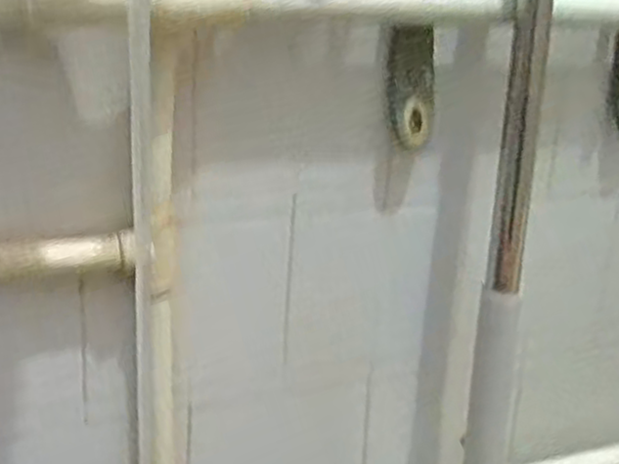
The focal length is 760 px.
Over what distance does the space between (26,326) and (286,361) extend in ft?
0.661

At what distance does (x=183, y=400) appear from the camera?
1.915 ft

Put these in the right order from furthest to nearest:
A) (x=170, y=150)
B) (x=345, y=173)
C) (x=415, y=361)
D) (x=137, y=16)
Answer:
(x=415, y=361) > (x=345, y=173) > (x=170, y=150) > (x=137, y=16)

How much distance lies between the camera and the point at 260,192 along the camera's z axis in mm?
549

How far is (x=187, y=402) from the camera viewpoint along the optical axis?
1.936ft

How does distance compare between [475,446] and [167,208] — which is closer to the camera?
[167,208]

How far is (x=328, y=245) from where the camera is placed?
0.581 m

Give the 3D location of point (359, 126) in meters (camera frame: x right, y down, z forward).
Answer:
(0.036, -0.077, 0.549)

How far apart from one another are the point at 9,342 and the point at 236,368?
0.170m

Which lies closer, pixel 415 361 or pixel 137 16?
pixel 137 16

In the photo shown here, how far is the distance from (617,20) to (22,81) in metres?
0.441

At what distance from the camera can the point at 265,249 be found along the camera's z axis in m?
0.570

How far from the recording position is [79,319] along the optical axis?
0.532 metres

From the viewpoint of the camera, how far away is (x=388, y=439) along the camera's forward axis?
2.182 ft

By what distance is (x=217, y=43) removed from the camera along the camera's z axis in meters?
0.500

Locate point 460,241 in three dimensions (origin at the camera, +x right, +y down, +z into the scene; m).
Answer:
(0.119, 0.007, 0.606)

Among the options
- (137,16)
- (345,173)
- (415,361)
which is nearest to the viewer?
(137,16)

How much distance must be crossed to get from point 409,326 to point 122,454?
0.243m

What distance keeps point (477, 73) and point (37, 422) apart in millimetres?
411

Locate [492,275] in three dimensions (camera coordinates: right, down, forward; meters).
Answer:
(0.134, 0.032, 0.565)

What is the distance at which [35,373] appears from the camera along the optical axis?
53.6cm

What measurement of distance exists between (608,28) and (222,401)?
42.4 cm
